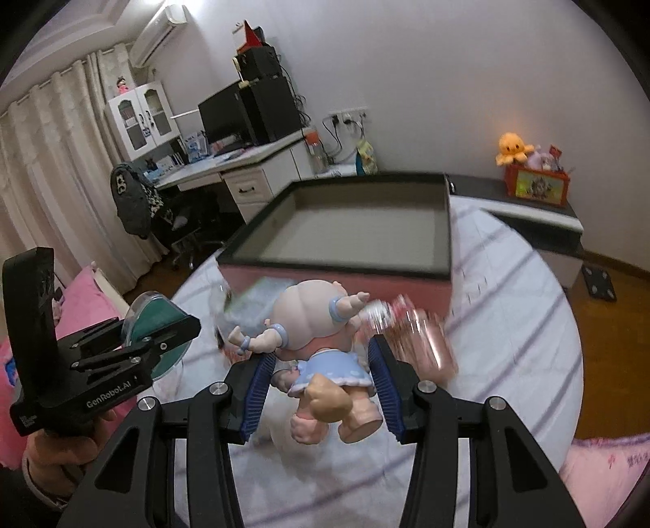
Prompt: What's the depth of the desk near <227, 162> in this frame in m? Just the number.
Response: 1.121

Prompt: what is distance of the white striped cloth near <507, 325> to the camera
Answer in m. Just the number.
Response: 0.186

Prompt: Do you think point <201, 277> or point <270, 148> is closer to the camera?
Response: point <201, 277>

Prompt: how far is the white striped cloth near <507, 325> from the desk near <227, 162> in real life
Answer in m. Just the number.
Response: 1.304

Prompt: how far is point <174, 226> from point <201, 277> in real life
Answer in m. Just the number.
Response: 1.541

Prompt: depth check: point <242, 173> beyond point <418, 419>?
Response: Yes.

Prompt: Does point <174, 226> lie farther from the camera than point <422, 222>?
Response: Yes.

